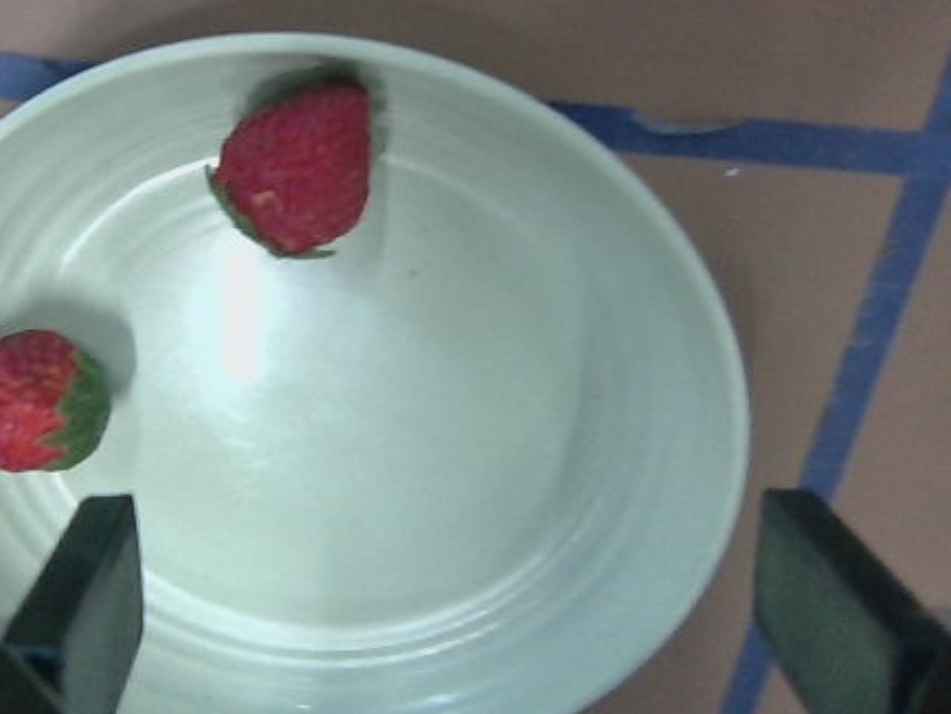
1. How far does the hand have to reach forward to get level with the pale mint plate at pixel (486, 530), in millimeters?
Approx. 91 mm.
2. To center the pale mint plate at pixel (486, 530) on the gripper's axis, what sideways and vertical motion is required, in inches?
0.6 in to the right; 1.9 in down.
